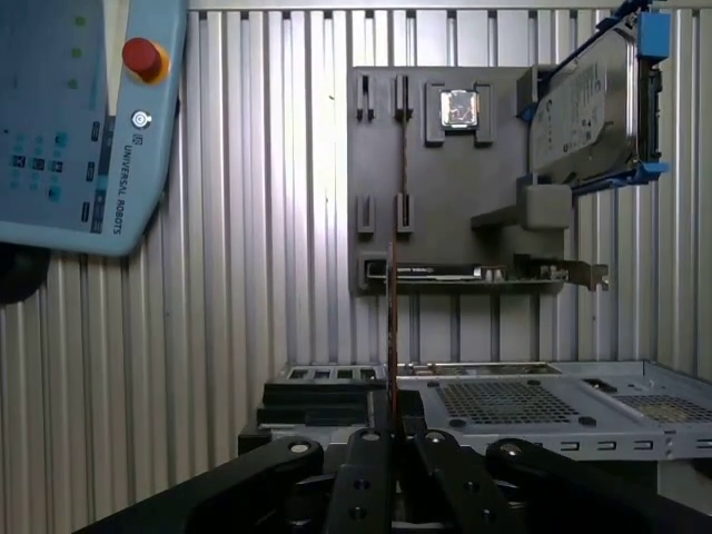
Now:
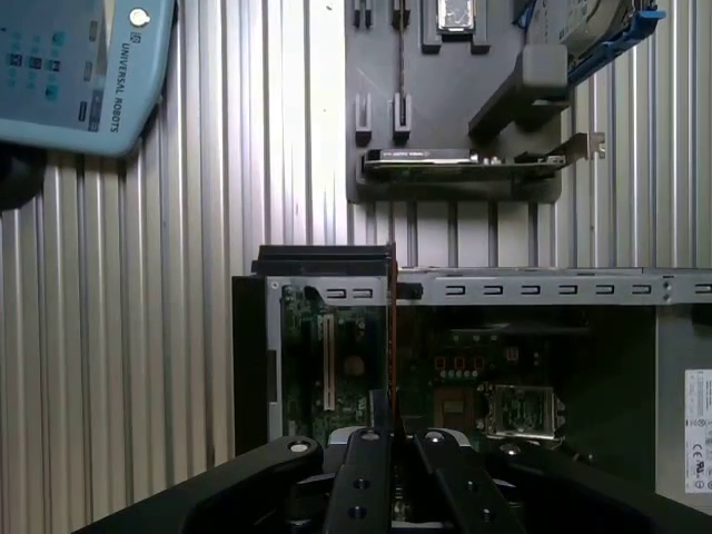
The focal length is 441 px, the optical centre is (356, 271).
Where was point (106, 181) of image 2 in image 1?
[109, 274]
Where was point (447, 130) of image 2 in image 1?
[450, 222]
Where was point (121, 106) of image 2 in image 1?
[124, 208]
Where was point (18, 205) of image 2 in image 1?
[21, 298]
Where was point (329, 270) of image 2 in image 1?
[332, 416]
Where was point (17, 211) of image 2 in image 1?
[20, 304]
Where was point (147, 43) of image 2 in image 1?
[149, 145]
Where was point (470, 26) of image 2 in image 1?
[473, 122]
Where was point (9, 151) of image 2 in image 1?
[13, 250]
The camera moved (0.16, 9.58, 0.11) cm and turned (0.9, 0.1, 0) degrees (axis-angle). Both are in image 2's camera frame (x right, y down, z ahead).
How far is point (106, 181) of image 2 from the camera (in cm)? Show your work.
Match in image 1: (109, 274)
Lens distortion: small
Without the rotation = (109, 274) rotated by (-0.9, -0.1, 0) degrees = (108, 281)
Disparity in y = 281 - 181 = 100 px
Pixels from centre = 281 - 271 = 10 px
Depth = (focal length × move down - pixels from centre × move ahead) / disparity = (441 × 9.58 - 10 × 0.11) / 100 = (4224.78 - 1.1) / 100 = 4223.68 / 100 = 42.2 cm
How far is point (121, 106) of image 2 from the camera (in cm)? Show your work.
Match in image 1: (124, 208)
Lens distortion: small
Without the rotation = (124, 208) rotated by (-0.9, -0.1, 0) degrees = (124, 215)
Disparity in y = 215 - 106 = 109 px
Pixels from centre = 215 - 271 = -56 px
Depth = (focal length × move down - pixels from centre × move ahead) / disparity = (441 × 9.58 - (-56) × 0.11) / 109 = (4224.78 - (-6.16)) / 109 = 4230.94 / 109 = 38.8 cm
